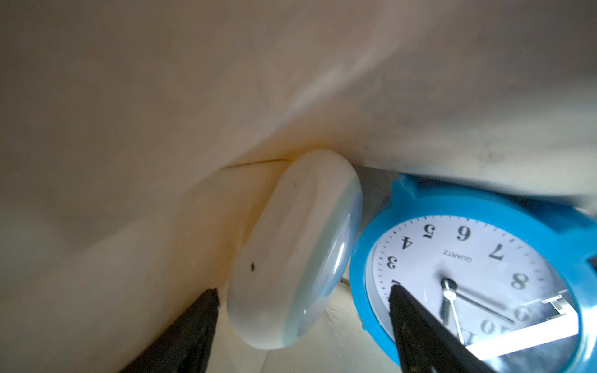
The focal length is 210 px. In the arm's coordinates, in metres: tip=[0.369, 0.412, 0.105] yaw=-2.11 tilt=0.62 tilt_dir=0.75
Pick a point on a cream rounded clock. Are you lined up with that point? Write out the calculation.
Cream rounded clock: at (291, 258)
Going straight down, the gripper lands at: (301, 302)
Offset right in the picture ≈ -0.005 m
Offset up in the picture ≈ 0.020 m
Picture right, in the arm's axes = (cos(yaw), sin(yaw)) = (cos(-2.11), sin(-2.11)) = (-0.513, -0.858)
Picture up, in the arm's axes = (-sin(yaw), cos(yaw)) = (0.858, -0.513)
Move = offset right × picture right + offset up × picture up = -0.005 × (-0.513, -0.858) + 0.020 × (0.858, -0.513) = (0.020, -0.006) m
New position = tip + move = (0.369, 0.412) + (0.020, -0.006) = (0.389, 0.406) m
Distance to move = √(0.020² + (-0.006)²) = 0.021 m
Lined up (within 0.02 m)? 0.021 ≥ 0.02, so no
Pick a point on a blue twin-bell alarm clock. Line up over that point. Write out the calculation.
Blue twin-bell alarm clock: at (468, 258)
Going straight down, the gripper lands at: (301, 302)
Offset right in the picture ≈ 0.062 m
Offset up in the picture ≈ 0.011 m
Picture right, in the arm's axes = (cos(yaw), sin(yaw)) = (cos(-2.11), sin(-2.11)) = (-0.513, -0.858)
Picture up, in the arm's axes = (-sin(yaw), cos(yaw)) = (0.858, -0.513)
Move = offset right × picture right + offset up × picture up = 0.062 × (-0.513, -0.858) + 0.011 × (0.858, -0.513) = (-0.022, -0.059) m
New position = tip + move = (0.369, 0.412) + (-0.022, -0.059) = (0.347, 0.353) m
Distance to move = √((-0.022)² + (-0.059)²) = 0.063 m
Lined up before moving (within 0.02 m)? 0.063 ≥ 0.02, so no
